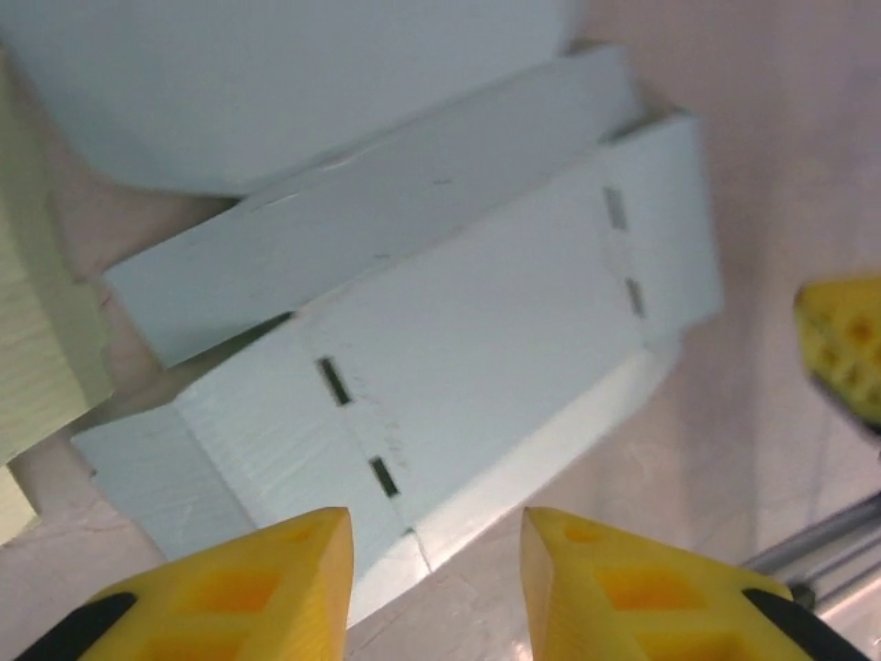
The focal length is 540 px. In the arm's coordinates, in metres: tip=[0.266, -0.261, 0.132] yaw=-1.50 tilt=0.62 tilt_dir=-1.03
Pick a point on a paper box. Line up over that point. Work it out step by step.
Paper box: at (454, 344)
Going straight down, the gripper lands at: (270, 395)
Offset right in the image ≈ 0.073 m
Offset up in the image ≈ 0.008 m
Image right, in the arm's axes = (cos(yaw), sin(yaw)) = (cos(-1.50), sin(-1.50)) = (0.071, -0.997)
Image up, in the arm's axes = (-sin(yaw), cos(yaw)) = (0.997, 0.071)
Move = offset right · image right + offset up · image up = 0.073 · (0.071, -0.997) + 0.008 · (0.997, 0.071) = (0.013, -0.072) m
Target = tip + move = (0.266, -0.261) + (0.013, -0.072) = (0.279, -0.333) m
Length of the move = √(0.013² + (-0.072)²) = 0.073 m
Lined up before the move (within 0.02 m)? 0.073 ≥ 0.02, so no
